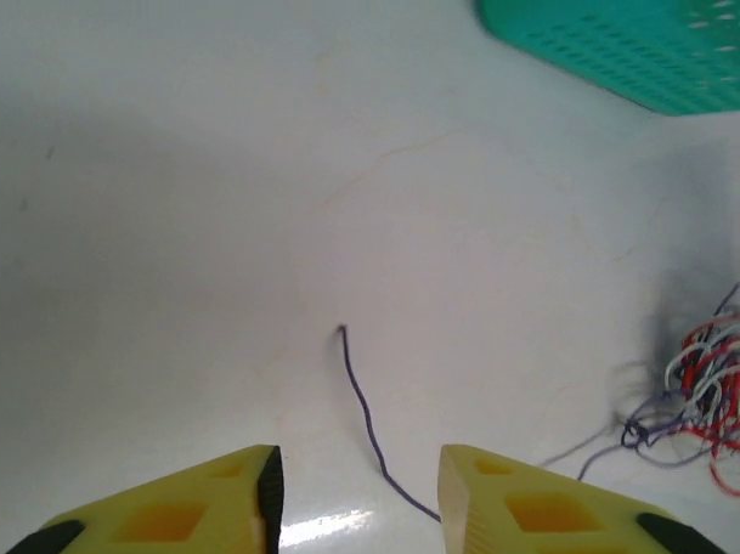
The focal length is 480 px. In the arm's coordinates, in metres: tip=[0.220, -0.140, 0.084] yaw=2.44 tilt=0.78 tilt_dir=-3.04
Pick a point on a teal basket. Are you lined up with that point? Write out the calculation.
Teal basket: pixel (662, 54)
Where the gripper would land, going straight down: (230, 415)
Offset right in the picture ≈ 0.184 m
Offset up in the picture ≈ 0.154 m
Picture right, in the arm's axes = (cos(yaw), sin(yaw)) = (cos(2.44), sin(2.44)) = (-0.764, 0.645)
Picture up, in the arm's axes = (-sin(yaw), cos(yaw)) = (-0.645, -0.764)
Move = offset right × picture right + offset up × picture up = 0.184 × (-0.764, 0.645) + 0.154 × (-0.645, -0.764) = (-0.240, 0.001) m
New position = tip + move = (0.220, -0.140) + (-0.240, 0.001) = (-0.020, -0.139) m
Length of the move = √((-0.240)² + 0.001²) = 0.240 m
Lined up (within 0.02 m)? 0.240 ≥ 0.02, so no
